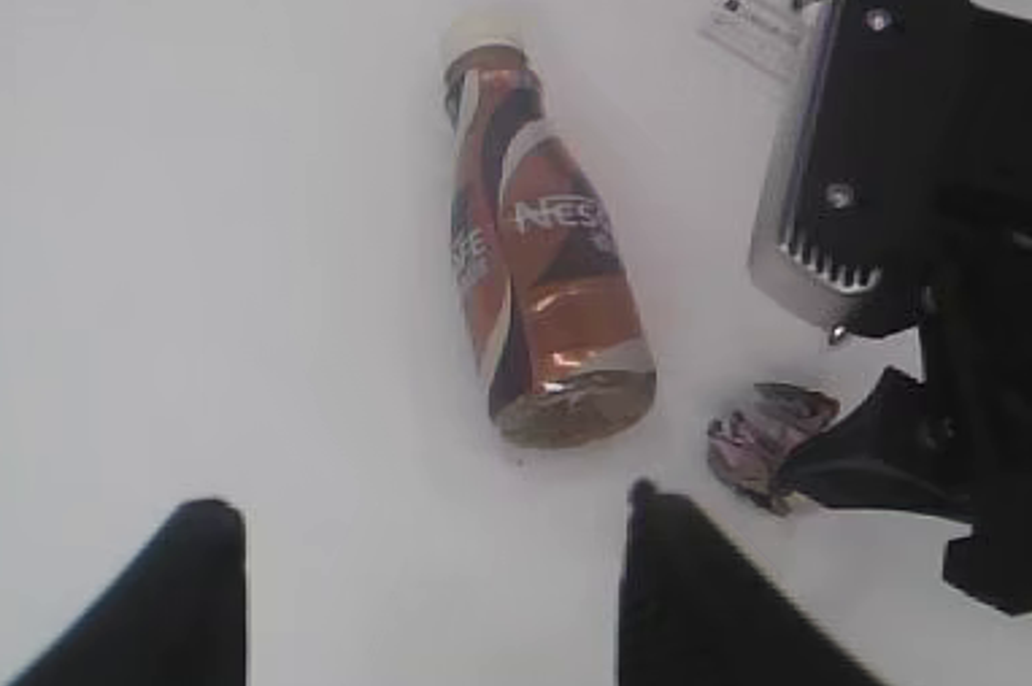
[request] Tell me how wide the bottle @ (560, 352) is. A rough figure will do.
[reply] The width of the bottle @ (560, 352) is 2 inches.
